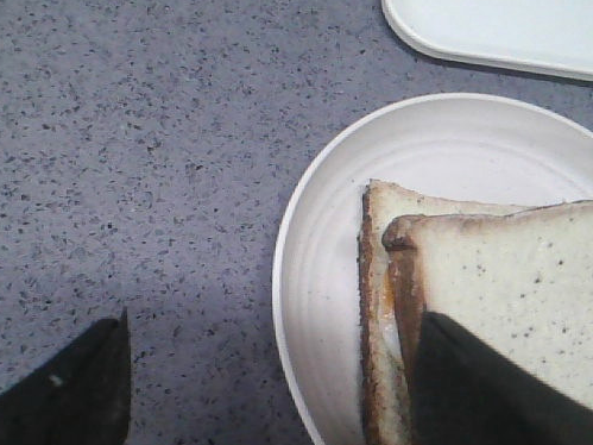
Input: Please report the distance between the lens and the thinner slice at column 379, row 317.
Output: 22.6 cm.
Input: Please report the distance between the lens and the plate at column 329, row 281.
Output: 24.7 cm.
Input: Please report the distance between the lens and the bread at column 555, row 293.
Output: 21.1 cm.
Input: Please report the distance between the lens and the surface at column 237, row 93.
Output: 27.7 cm.
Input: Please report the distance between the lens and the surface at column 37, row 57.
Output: 26.0 cm.
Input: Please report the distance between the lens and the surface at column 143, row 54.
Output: 27.4 cm.
